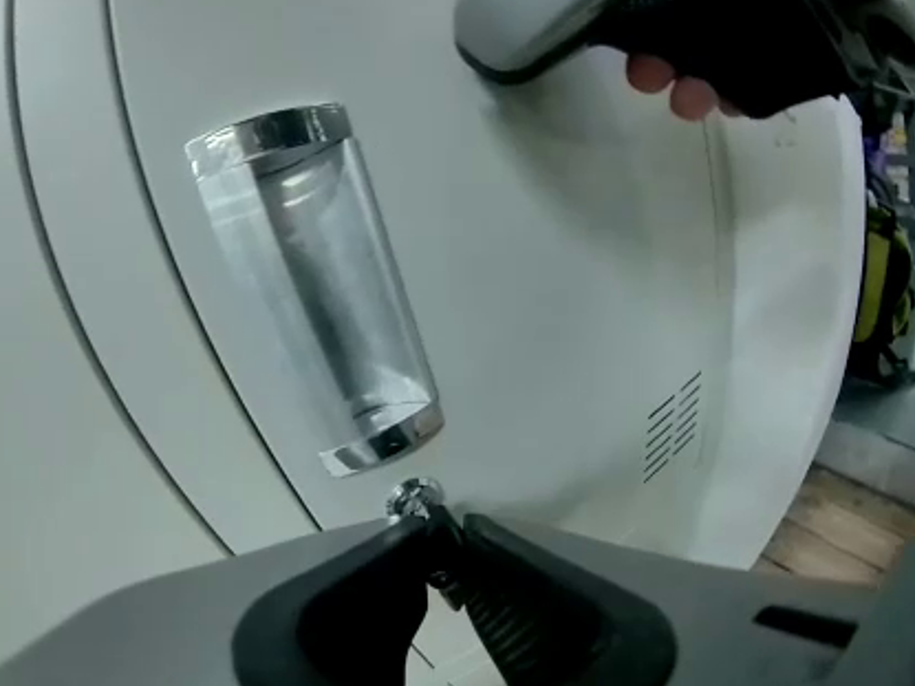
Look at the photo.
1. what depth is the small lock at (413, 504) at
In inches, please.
Close to 5.0 inches.
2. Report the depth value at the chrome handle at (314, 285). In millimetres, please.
It's roughly 95 millimetres from the lens.
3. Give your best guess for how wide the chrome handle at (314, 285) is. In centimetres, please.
Maybe 4.1 centimetres.
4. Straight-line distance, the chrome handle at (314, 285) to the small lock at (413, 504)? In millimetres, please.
That's roughly 92 millimetres.
